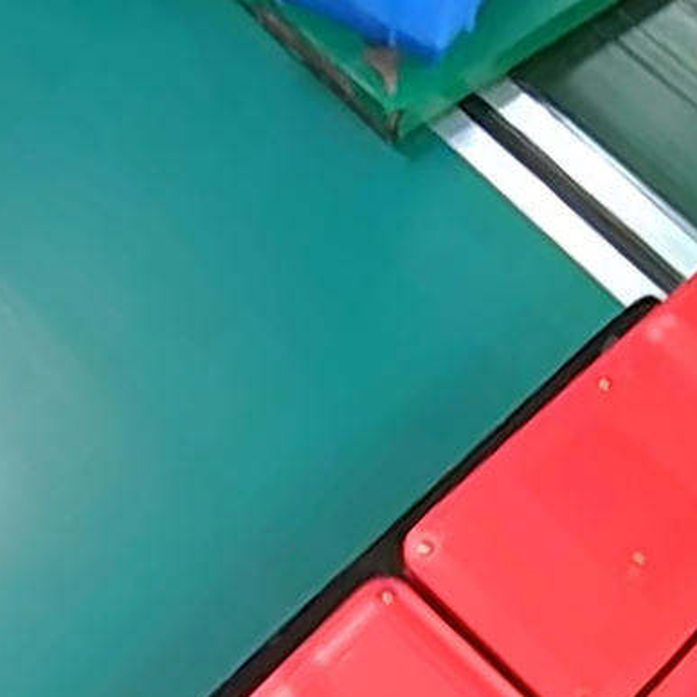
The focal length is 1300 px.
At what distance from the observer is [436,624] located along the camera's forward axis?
0.289m

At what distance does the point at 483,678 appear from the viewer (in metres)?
0.283

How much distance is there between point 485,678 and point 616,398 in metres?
0.079

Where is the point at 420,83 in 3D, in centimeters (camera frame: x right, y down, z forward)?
(2.6, -9.5, 46.5)

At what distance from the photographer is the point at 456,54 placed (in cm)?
47.1

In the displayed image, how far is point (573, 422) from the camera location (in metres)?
0.317

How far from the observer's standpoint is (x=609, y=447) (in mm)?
313

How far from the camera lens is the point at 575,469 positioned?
1.018 ft

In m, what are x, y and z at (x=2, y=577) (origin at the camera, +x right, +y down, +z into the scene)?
(-0.287, 0.191, 1.122)

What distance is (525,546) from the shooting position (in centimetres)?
30.1

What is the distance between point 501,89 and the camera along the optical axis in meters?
0.487

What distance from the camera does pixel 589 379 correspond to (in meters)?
0.323

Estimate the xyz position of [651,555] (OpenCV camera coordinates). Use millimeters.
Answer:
(70, 48, 299)

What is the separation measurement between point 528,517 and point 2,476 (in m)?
0.851
